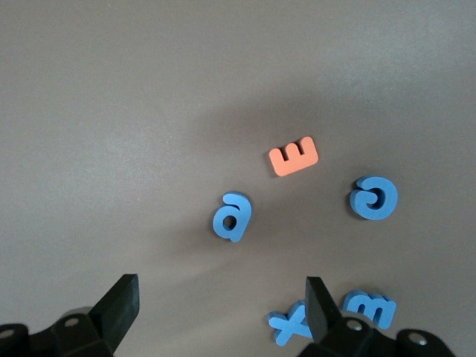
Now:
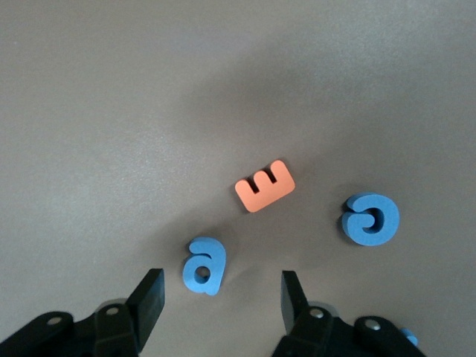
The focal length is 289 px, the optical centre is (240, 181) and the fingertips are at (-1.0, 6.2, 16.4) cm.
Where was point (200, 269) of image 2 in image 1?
[228, 218]
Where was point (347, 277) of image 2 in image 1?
[347, 244]
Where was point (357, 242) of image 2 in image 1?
[360, 214]
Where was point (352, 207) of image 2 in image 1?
[360, 185]
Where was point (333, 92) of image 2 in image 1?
[360, 89]
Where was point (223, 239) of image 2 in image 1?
[251, 195]
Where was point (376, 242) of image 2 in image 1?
[376, 217]
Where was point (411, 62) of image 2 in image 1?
[426, 75]
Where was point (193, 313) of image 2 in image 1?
[217, 255]
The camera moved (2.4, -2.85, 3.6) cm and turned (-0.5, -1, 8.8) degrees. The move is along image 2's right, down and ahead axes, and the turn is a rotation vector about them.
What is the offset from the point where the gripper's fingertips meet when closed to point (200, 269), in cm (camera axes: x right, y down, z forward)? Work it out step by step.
Match in image 1: (228, 218)
Lens distortion: small
Corrected for the turn = (228, 218) rotated by (0.5, 1, -8.8) degrees = (239, 216)
Parallax in y = 216 - 269 = -53 px
Pixels from centre = 216 - 181 = 35 px
Depth = (focal length * move down - pixels from centre * move ahead) / parallax = (289 * (-2.85) - 35 * 3.6) / (-53) = (-823.65 - 126) / (-53) = -949.65 / (-53) = 17.9 cm
Right of the camera = (x - centre x) * depth / focal length = (200 - 240) * 17.9 / 289 = -2.5 cm
Down from the camera = (y - centre y) * depth / focal length = (269 - 181) * 17.9 / 289 = 5.5 cm
Offset = (right, down, depth) - fingertips = (-2.5, 5.5, 17.9) - (-1.0, 6.2, 16.4) = (-1.5, -0.7, 1.5) cm
Would closing now pinch that exact spot? no
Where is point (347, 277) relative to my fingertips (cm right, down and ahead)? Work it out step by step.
Match in image 1: (347, 244)
Lens distortion: small
Corrected for the turn = (347, 244) rotated by (0.5, 1, -8.8) degrees = (361, 224)
Parallax in y = 224 - 277 = -53 px
Pixels from centre = 224 - 181 = 43 px
Depth = (focal length * move down - pixels from centre * move ahead) / parallax = (289 * (-2.85) - 43 * 3.6) / (-53) = (-823.65 - 154.8) / (-53) = -978.45 / (-53) = 18.5 cm
Right of the camera = (x - centre x) * depth / focal length = (347 - 240) * 18.5 / 289 = 6.8 cm
Down from the camera = (y - centre y) * depth / focal length = (277 - 181) * 18.5 / 289 = 6.1 cm
Offset = (right, down, depth) - fingertips = (6.8, 6.1, 18.5) - (-1.0, 6.2, 16.4) = (7.8, -0.1, 2.1) cm
Would closing now pinch that exact spot? no
